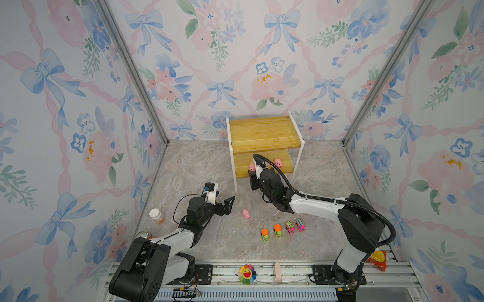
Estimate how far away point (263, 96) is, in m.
1.02
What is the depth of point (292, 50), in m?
0.84
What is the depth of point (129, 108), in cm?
89.2
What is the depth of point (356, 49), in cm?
83.9
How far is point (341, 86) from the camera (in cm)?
96.9
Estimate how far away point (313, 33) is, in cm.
79.2
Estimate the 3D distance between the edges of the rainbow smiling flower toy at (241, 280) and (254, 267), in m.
0.07
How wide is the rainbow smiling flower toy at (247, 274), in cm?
7.3
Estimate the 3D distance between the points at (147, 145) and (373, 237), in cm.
108.3
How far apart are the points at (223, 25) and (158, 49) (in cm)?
30.9
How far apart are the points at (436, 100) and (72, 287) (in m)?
1.38
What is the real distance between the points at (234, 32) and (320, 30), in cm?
35.5
